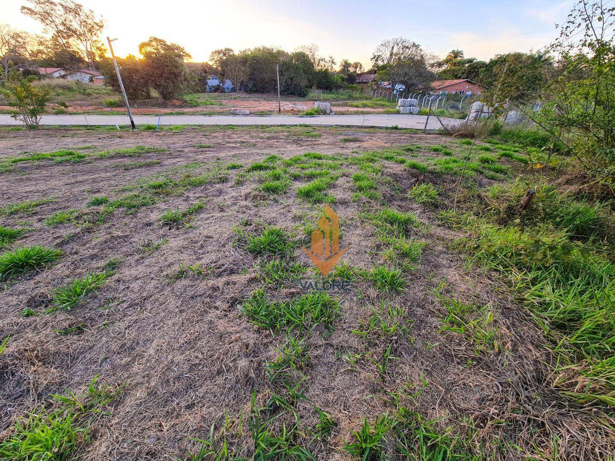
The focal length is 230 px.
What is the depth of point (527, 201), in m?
2.822
